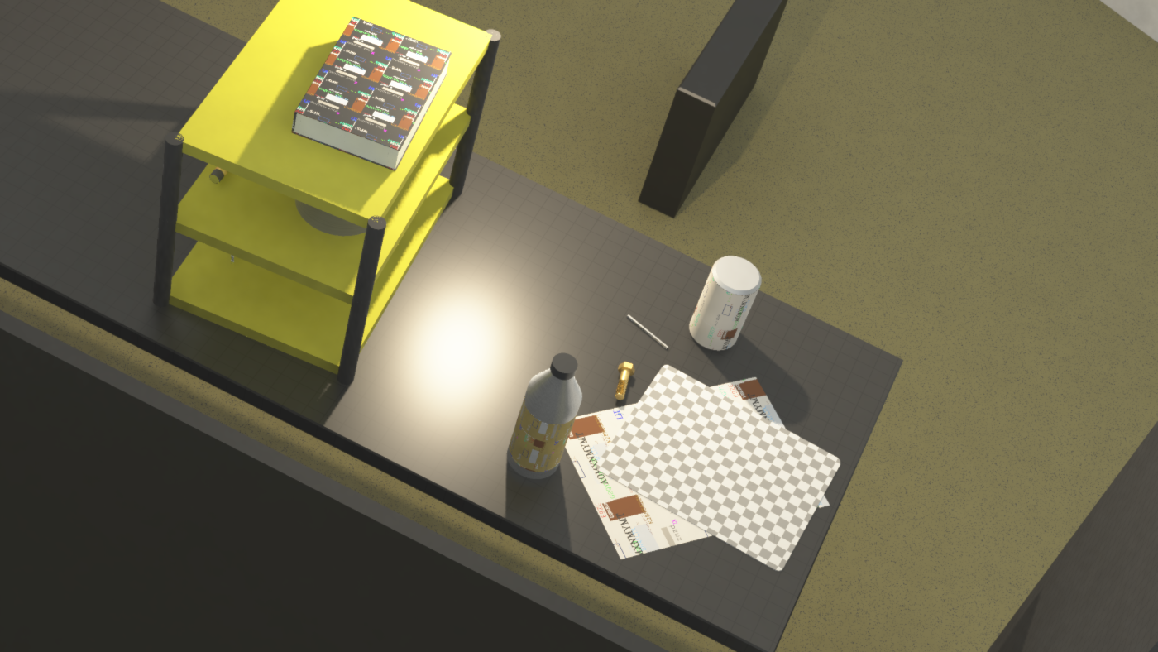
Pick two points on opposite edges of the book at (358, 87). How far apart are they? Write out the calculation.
Physical span ≈ 13.4 cm
Edge pixels: (319, 73), (426, 112)
Span in the image = √((426 − 319)² + (112 − 73)²) = 114 px
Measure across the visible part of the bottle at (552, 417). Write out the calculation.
Physical span ≈ 6.3 cm
Edge pixels: (521, 407), (572, 424)
Span in the image = √((572 − 521)² + (424 − 407)²) = 54 px
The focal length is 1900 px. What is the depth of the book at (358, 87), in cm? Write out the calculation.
Distance = focal length × physical span ÷ span in the image = 1900 × 13.4 ÷ 114 = 223.3 cm
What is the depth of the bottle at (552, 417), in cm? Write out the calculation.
Distance = focal length × physical span ÷ span in the image = 1900 × 6.3 ÷ 54 = 221.7 cm
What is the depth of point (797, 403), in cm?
249.2
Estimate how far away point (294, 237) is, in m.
2.282
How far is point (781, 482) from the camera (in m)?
2.399
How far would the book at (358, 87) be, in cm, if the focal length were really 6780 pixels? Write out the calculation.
Distance = focal length × physical span ÷ span in the image = 6780 × 13.4 ÷ 114 = 796.9 cm
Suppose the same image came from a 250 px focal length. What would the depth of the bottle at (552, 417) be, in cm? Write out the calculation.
Distance = focal length × physical span ÷ span in the image = 250 × 6.3 ÷ 54 = 29.2 cm
